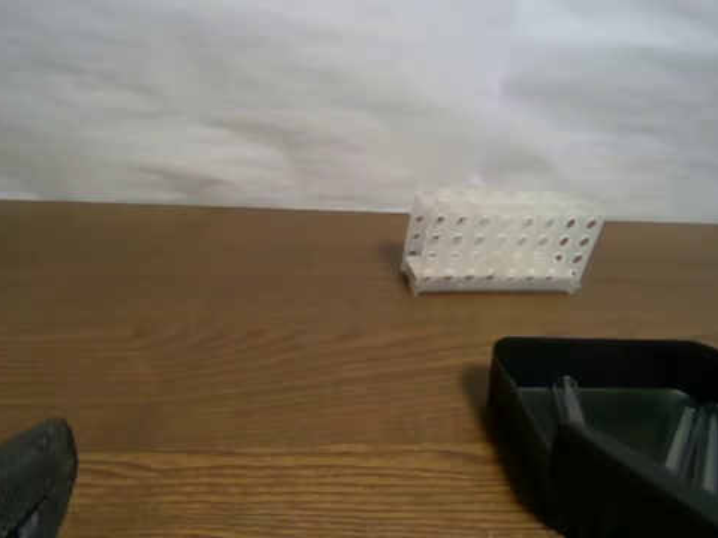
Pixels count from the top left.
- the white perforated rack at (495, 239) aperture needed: 99 mm.
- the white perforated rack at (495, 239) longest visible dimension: 186 mm.
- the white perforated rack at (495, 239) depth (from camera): 462 mm.
